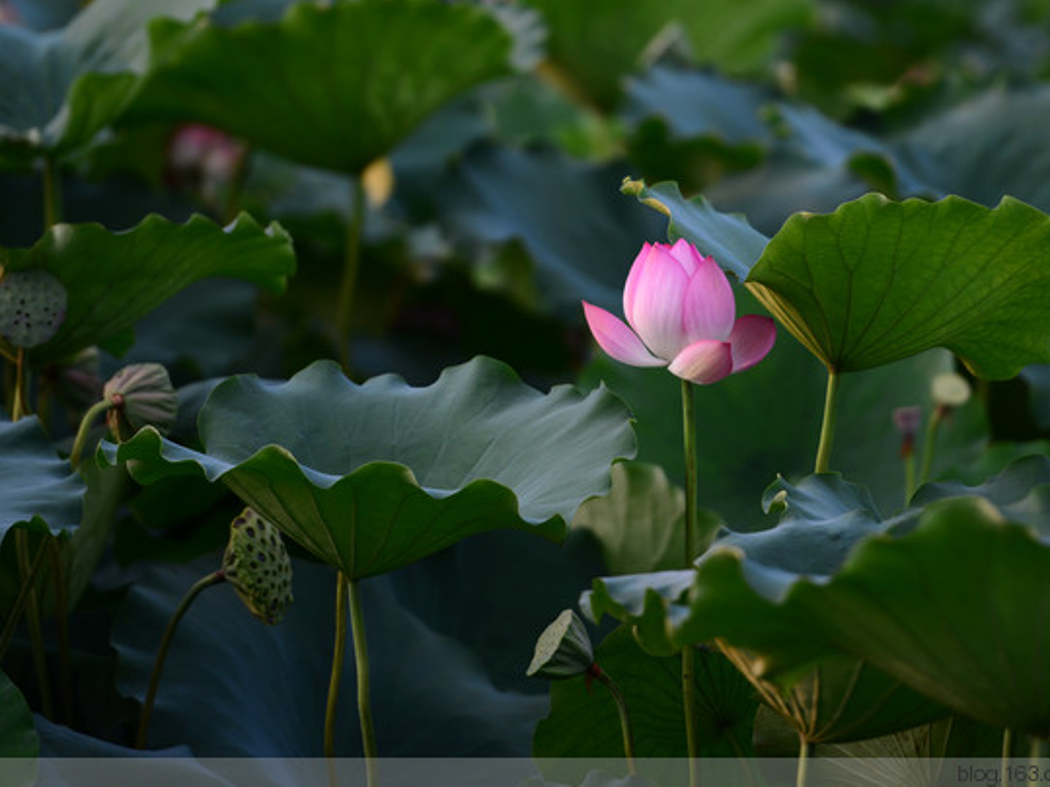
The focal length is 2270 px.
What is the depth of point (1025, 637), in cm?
149.2
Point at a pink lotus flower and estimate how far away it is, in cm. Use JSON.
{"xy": [680, 318], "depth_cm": 175.6}
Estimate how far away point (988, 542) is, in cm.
145.6
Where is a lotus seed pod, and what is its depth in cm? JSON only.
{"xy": [258, 565], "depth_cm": 178.0}
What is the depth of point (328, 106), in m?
2.548
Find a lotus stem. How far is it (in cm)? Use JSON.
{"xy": [349, 275], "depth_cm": 272.8}
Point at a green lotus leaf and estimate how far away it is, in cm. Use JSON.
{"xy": [398, 456], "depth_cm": 190.6}
